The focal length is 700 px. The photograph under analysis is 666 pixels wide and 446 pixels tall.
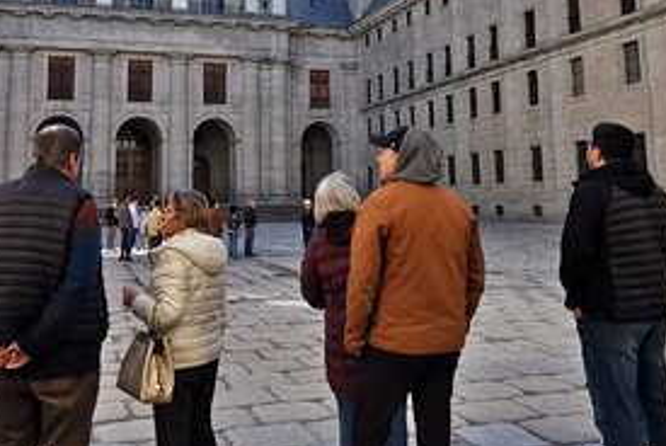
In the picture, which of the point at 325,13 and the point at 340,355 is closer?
the point at 340,355

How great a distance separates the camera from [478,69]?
32.7 metres

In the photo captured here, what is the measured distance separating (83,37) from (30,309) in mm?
37549

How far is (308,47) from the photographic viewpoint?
143 feet

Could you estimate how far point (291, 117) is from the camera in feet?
135

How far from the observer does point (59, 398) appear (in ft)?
9.88

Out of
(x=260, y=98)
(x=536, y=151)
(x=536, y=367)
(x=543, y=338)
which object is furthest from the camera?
(x=260, y=98)

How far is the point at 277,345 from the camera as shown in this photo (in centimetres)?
842

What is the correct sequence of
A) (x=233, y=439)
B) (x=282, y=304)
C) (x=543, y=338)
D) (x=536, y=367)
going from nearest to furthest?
1. (x=233, y=439)
2. (x=536, y=367)
3. (x=543, y=338)
4. (x=282, y=304)

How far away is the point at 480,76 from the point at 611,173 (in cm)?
3033

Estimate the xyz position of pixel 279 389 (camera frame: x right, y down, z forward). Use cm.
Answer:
(-49, 150, 656)

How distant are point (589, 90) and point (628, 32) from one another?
271cm

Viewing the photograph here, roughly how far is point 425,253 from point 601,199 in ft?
3.71

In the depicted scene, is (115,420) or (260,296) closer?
(115,420)

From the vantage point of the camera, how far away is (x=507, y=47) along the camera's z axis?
3098cm

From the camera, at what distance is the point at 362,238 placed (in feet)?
10.2

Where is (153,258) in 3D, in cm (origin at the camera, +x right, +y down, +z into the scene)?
(-90, 16, 352)

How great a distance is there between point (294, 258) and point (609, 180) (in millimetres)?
16140

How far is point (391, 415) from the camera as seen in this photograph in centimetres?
318

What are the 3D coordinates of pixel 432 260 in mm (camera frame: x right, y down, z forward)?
(439, 154, 3118)

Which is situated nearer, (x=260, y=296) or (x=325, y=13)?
(x=260, y=296)

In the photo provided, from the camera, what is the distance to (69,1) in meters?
37.2

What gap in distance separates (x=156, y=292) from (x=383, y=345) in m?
1.20
